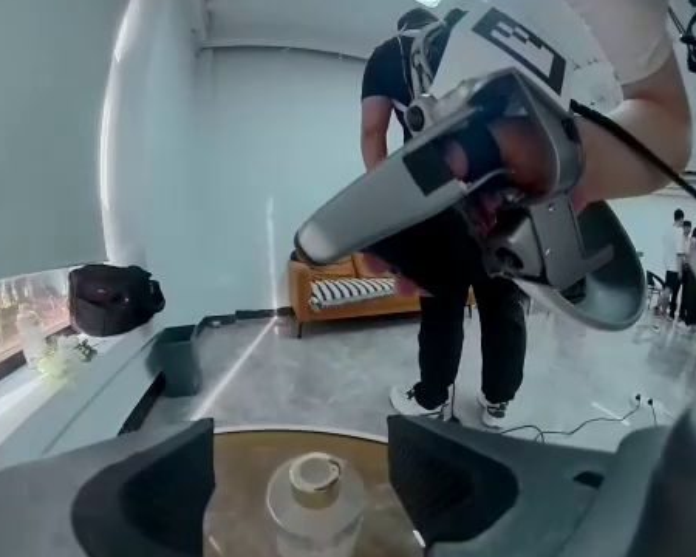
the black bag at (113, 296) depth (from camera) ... 0.583 m
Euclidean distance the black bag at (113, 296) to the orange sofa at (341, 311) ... 1.406 m
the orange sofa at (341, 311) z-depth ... 1.734 m
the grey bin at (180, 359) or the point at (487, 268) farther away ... The grey bin at (180, 359)
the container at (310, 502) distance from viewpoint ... 0.103 m
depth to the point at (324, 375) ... 1.224 m
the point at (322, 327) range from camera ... 1.965 m
